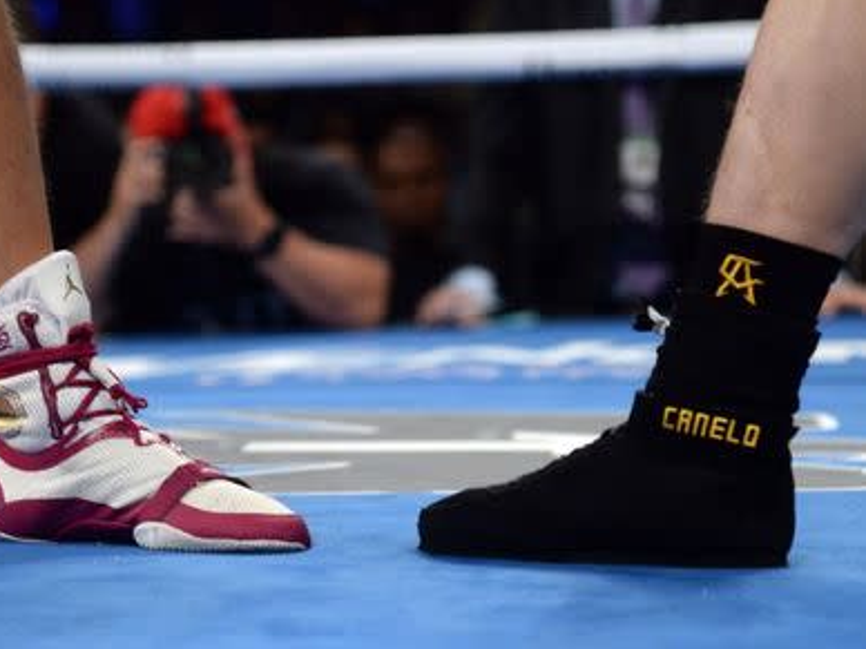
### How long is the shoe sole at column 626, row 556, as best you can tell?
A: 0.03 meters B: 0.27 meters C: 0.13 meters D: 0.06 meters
B: 0.27 meters

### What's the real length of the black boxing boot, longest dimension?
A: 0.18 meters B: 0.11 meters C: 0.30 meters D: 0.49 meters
C: 0.30 meters

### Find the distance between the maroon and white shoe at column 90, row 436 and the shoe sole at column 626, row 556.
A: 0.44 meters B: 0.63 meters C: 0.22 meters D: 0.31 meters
A: 0.44 meters

